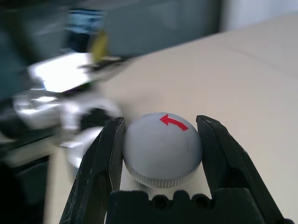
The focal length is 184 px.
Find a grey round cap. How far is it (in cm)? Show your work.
Location: (163, 147)
Edges: (123, 150), (201, 150)
Apparent size = 201 − 123 = 78 px
Real size ≈ 4.7 cm
Distance = focal length × real size / apparent size = 184 × 4.7 / 78 = 11.1 cm
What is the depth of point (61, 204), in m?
0.291
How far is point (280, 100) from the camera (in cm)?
39.0
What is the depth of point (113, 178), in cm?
8.3
